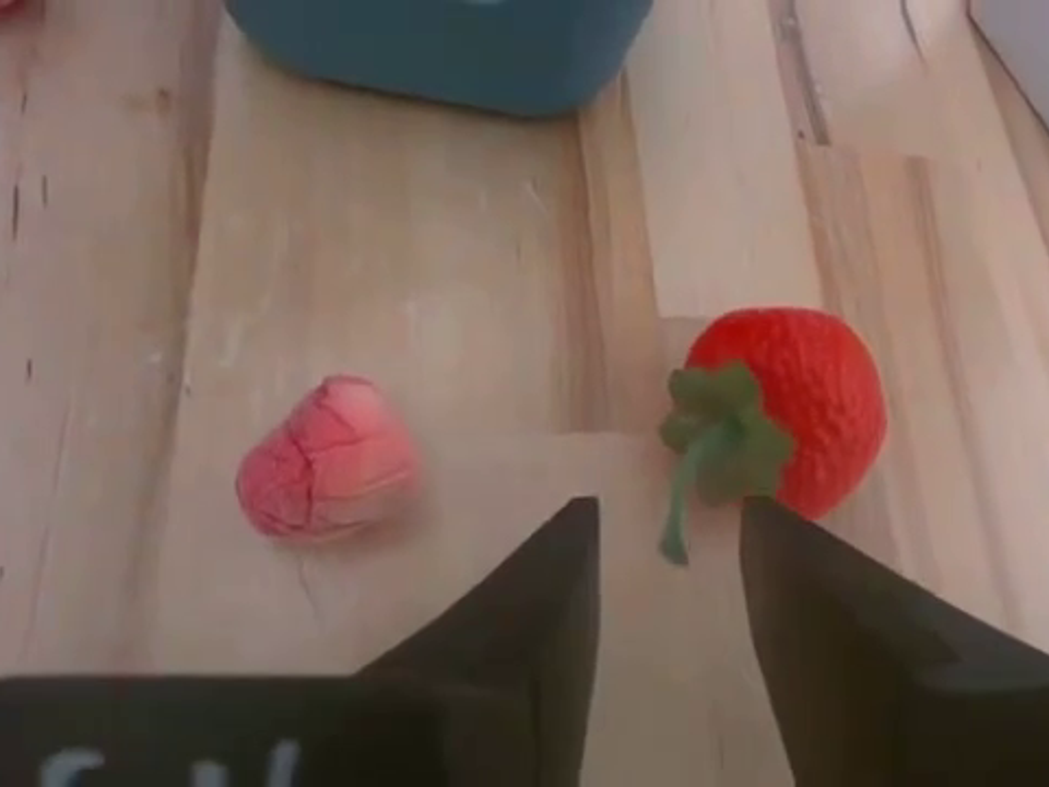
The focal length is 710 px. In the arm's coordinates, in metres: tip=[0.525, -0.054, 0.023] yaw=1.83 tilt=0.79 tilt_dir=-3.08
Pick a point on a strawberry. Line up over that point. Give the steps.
Strawberry: pixel (792, 409)
Where the gripper would land: (637, 556)
Offset right in the image ≈ 0.018 m
Offset up in the image ≈ 0.019 m
Image right, in the arm's axes = (cos(yaw), sin(yaw)) = (cos(1.83), sin(1.83)) = (-0.256, 0.967)
Image up, in the arm's axes = (-sin(yaw), cos(yaw)) = (-0.967, -0.256)
Move = offset right × image right + offset up × image up = 0.018 × (-0.256, 0.967) + 0.019 × (-0.967, -0.256) = (-0.023, 0.013) m
New position = tip + move = (0.525, -0.054) + (-0.023, 0.013) = (0.502, -0.041) m
Distance to move = √((-0.023)² + 0.013²) = 0.026 m
Already lined up (within 0.02 m)? 0.026 ≥ 0.02, so no
